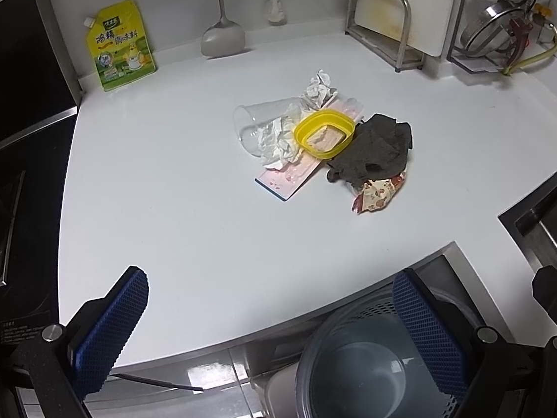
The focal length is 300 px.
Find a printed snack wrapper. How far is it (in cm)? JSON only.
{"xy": [378, 192], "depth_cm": 33.7}
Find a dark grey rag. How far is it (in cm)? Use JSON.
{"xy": [376, 148], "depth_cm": 34.3}
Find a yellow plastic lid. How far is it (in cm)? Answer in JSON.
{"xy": [325, 139], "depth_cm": 40.0}
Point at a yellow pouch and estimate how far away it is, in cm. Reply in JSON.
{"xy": [121, 46], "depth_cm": 53.0}
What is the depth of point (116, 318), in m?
0.080
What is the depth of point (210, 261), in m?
0.319
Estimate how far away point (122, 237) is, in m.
0.339
